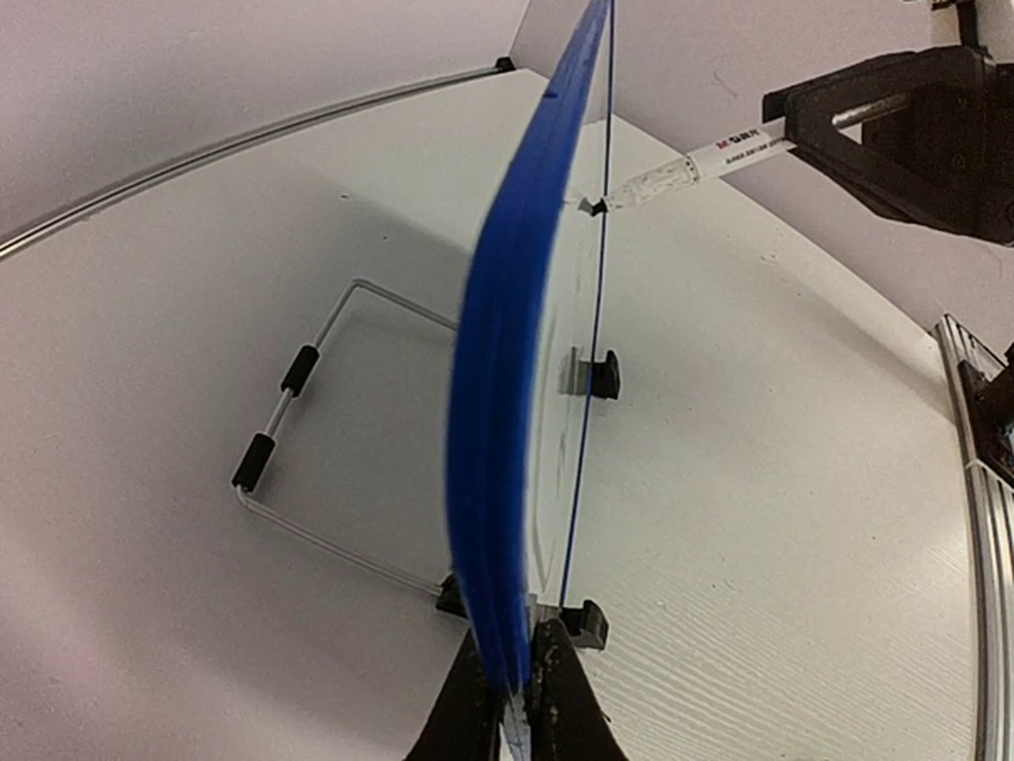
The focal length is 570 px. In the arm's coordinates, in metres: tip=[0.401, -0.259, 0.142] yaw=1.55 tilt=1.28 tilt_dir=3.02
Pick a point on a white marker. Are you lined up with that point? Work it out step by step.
White marker: at (738, 151)
Where the gripper would land if lowered vertically: (410, 732)
Offset right in the picture: about 0.050 m
Offset up in the picture: about 0.124 m
Picture right, in the arm's axes = (cos(yaw), sin(yaw)) = (cos(1.55), sin(1.55)) = (0.021, 1.000)
Picture up, in the arm's axes = (-sin(yaw), cos(yaw)) = (-1.000, 0.021)
Move = offset right * picture right + offset up * picture up = 0.050 * (0.021, 1.000) + 0.124 * (-1.000, 0.021) = (-0.123, 0.053) m
Target = tip + move = (0.401, -0.259) + (-0.123, 0.053) = (0.278, -0.206) m
Length of the move = sqrt((-0.123)^2 + 0.053^2) = 0.134 m
Lined up (within 0.02 m)? 0.134 >= 0.02, so no
